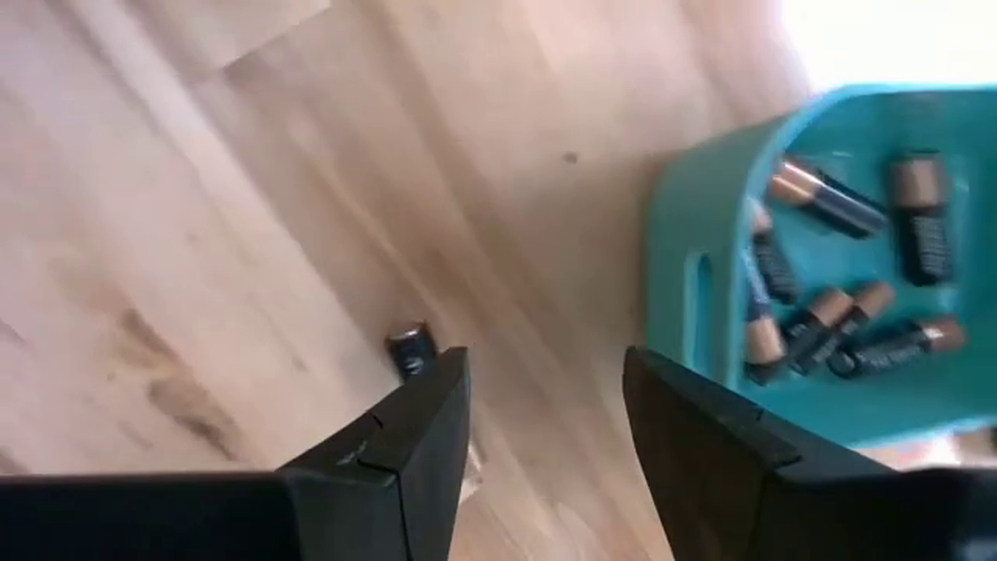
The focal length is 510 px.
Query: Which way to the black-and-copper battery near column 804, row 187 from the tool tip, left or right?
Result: right
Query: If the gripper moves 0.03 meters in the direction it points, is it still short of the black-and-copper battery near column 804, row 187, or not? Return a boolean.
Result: True
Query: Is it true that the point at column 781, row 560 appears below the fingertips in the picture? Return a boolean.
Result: True
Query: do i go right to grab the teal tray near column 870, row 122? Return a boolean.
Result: True
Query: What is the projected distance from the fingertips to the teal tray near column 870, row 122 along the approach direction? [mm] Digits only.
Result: 67
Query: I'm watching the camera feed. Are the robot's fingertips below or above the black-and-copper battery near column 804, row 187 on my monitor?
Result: Below
